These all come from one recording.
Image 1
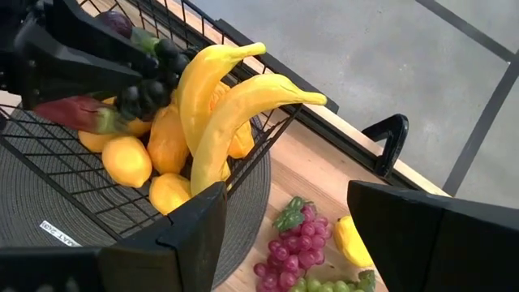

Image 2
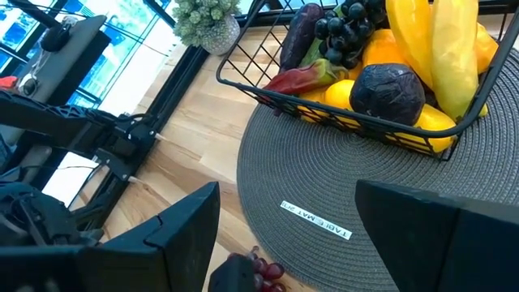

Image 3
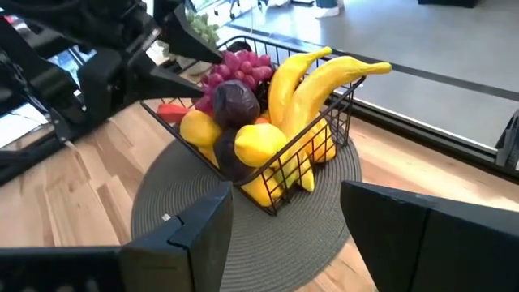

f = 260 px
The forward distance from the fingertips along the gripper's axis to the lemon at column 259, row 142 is 0.160 m.
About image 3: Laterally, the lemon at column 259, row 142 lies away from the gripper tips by 0.017 m to the left.
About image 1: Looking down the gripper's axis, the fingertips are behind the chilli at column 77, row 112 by 0.188 m.
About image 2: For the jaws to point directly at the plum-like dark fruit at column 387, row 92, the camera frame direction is up.
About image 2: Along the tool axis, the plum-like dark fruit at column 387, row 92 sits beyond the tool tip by 0.122 m.
